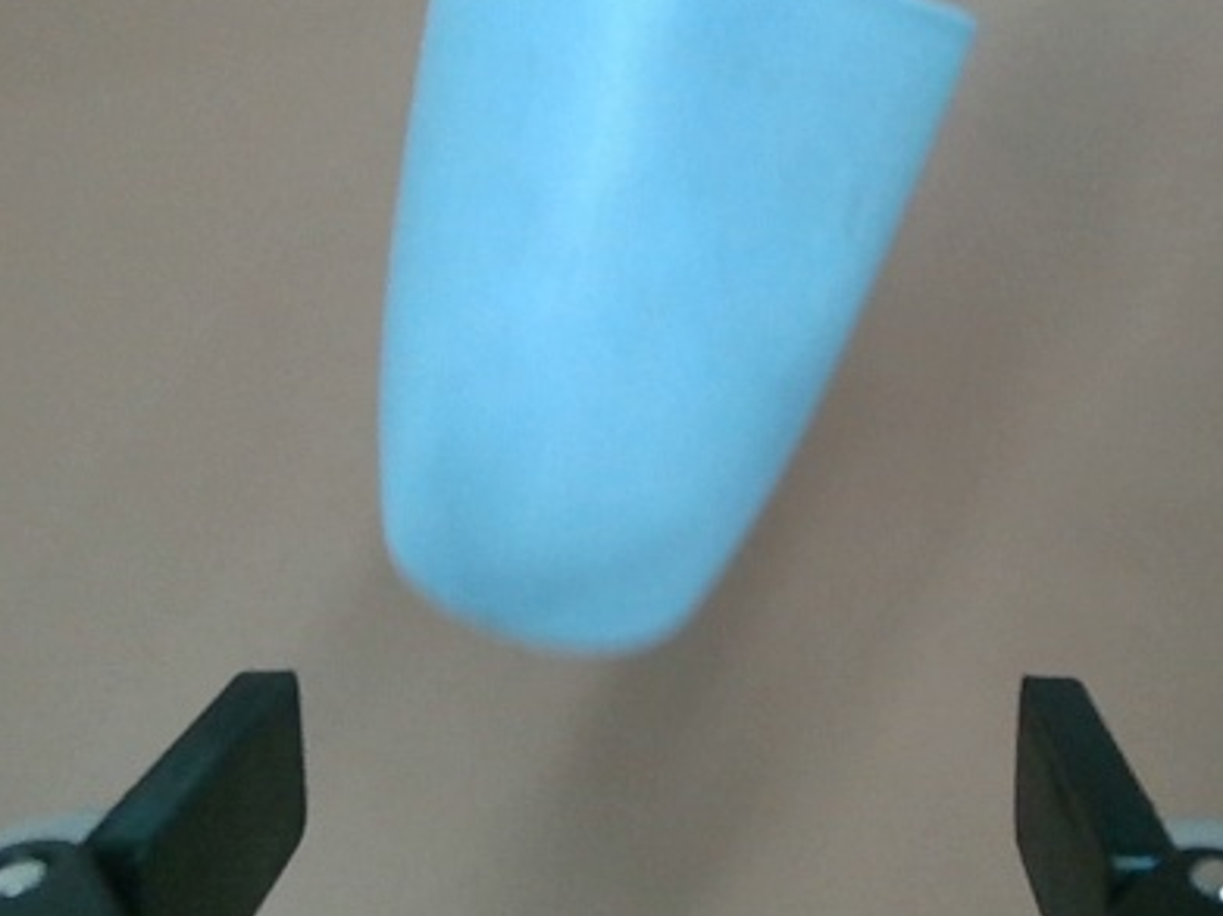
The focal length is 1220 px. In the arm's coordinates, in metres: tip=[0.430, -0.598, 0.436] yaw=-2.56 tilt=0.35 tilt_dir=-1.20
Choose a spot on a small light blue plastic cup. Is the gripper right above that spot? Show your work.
Small light blue plastic cup: at (674, 123)
Going straight down, the gripper lands at: (654, 644)
Offset right in the picture: about 0.003 m
Offset up in the picture: about 0.092 m
Picture right, in the arm's axes = (cos(yaw), sin(yaw)) = (cos(-2.56), sin(-2.56)) = (-0.836, -0.549)
Picture up, in the arm's axes = (-sin(yaw), cos(yaw)) = (0.549, -0.836)
Move = offset right * picture right + offset up * picture up = 0.003 * (-0.836, -0.549) + 0.092 * (0.549, -0.836) = (0.048, -0.079) m
New position = tip + move = (0.430, -0.598) + (0.048, -0.079) = (0.478, -0.677) m
Distance to move = sqrt(0.048^2 + (-0.079)^2) = 0.092 m
Lined up (within 0.02 m)? 0.092 >= 0.02, so no
